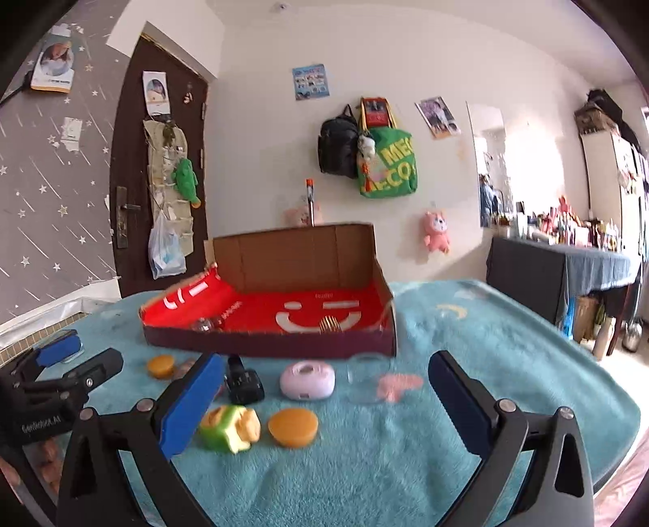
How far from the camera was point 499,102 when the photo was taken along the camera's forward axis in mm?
1075

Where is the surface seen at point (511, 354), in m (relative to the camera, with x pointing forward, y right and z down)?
(0.224, 0.220, 0.086)

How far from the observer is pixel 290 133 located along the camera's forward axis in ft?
4.225

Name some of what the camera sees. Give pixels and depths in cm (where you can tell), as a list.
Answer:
- lilac round compact (307, 380): 20.8 cm
- small clear bottle (205, 324)

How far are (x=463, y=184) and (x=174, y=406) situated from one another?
5.370ft

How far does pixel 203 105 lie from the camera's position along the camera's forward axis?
1.224 meters

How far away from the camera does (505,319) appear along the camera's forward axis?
1.030 ft

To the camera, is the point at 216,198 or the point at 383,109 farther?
the point at 216,198

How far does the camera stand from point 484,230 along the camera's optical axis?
132.8 centimetres

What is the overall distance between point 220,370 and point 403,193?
1.316 metres

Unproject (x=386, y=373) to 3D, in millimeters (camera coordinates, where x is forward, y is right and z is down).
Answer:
(241, 63, 95)

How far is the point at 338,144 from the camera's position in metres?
1.099

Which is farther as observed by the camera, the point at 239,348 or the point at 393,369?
the point at 239,348

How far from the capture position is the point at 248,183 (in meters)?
1.385

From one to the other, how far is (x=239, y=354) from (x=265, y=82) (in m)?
1.697

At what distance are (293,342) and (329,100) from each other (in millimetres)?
1503

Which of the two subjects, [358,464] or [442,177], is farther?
[442,177]

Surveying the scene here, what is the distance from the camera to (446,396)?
83 millimetres
